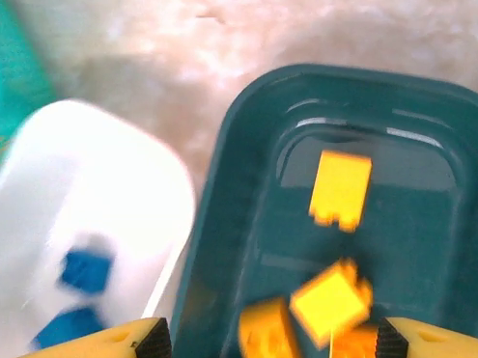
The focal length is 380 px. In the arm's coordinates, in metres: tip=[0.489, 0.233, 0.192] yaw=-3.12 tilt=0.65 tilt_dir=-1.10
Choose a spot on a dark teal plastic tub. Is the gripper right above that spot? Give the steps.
Dark teal plastic tub: pixel (369, 75)
Spot straight below the gripper: (348, 279)
Offset right in the image ≈ 0.019 m
Offset up in the image ≈ 0.112 m
Image right, in the arm's axes = (cos(yaw), sin(yaw)) = (cos(-3.12), sin(-3.12)) = (-1.000, -0.022)
Image up, in the arm's axes = (-sin(yaw), cos(yaw)) = (0.022, -1.000)
Move = offset right × image right + offset up × image up = 0.019 × (-1.000, -0.022) + 0.112 × (0.022, -1.000) = (-0.017, -0.112) m
New position = tip + move = (0.489, 0.233) + (-0.017, -0.112) = (0.472, 0.121) m
Length of the move = √((-0.017)² + (-0.112)²) = 0.113 m
Lined up (within 0.02 m)? 0.113 ≥ 0.02, so no
